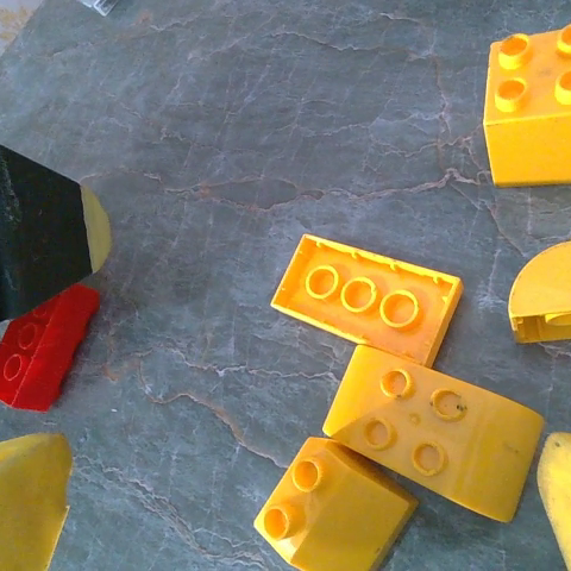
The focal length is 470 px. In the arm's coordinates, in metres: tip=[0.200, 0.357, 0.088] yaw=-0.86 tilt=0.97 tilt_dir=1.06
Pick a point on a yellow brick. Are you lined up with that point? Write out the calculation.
Yellow brick: at (546, 77)
Where the gripper would land if it went straight down: (384, 467)
Error right in the picture ~ 0.064 m
Error up in the picture ~ 0.103 m
Picture right, in the arm's axes = (cos(yaw), sin(yaw)) = (cos(-0.86), sin(-0.86)) = (0.652, -0.758)
Picture up, in the arm's axes = (-sin(yaw), cos(yaw)) = (0.758, 0.652)
Move = error right * picture right + error up * picture up = 0.064 * (0.652, -0.758) + 0.103 * (0.758, 0.652) = (0.120, 0.019) m
Target = tip + move = (0.200, 0.357) + (0.120, 0.019) = (0.320, 0.376) m
Distance to move = sqrt(0.120**2 + 0.019**2) = 0.121 m
Lined up (within 0.02 m)? 0.121 >= 0.02, so no
